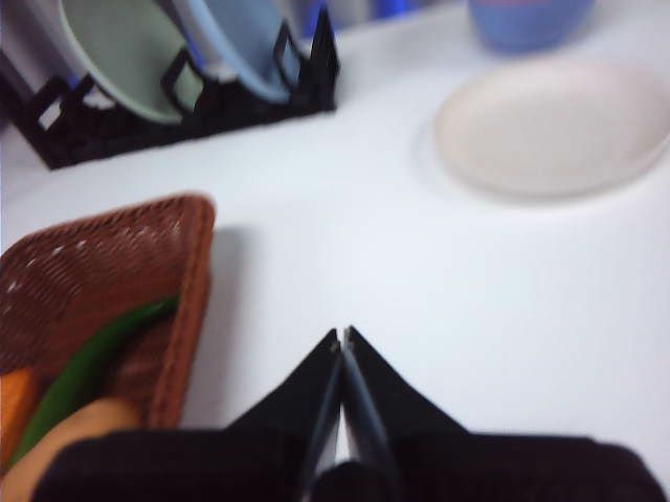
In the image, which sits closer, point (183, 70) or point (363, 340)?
point (363, 340)

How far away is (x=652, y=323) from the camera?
0.965 ft

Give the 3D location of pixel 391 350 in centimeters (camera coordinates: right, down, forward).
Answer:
(3.3, 7.0, 32.6)

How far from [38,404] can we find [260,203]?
9.99 inches

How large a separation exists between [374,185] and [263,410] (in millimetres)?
388

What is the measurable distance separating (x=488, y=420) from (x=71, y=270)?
368 mm

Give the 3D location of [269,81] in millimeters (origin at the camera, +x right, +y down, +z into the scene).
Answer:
(-87, -200, 560)

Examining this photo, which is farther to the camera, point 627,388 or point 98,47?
point 98,47

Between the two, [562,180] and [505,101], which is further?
[505,101]

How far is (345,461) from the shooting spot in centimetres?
7.5

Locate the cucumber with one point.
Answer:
[89,366]

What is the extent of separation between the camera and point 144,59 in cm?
60.2

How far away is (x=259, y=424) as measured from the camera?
0.081 metres

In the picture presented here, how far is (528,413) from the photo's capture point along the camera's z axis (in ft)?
0.906

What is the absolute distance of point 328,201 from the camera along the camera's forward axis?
18.12 inches

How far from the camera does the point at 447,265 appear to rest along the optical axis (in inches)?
14.47

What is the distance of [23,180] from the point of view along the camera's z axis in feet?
2.125

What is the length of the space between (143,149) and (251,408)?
0.611 m
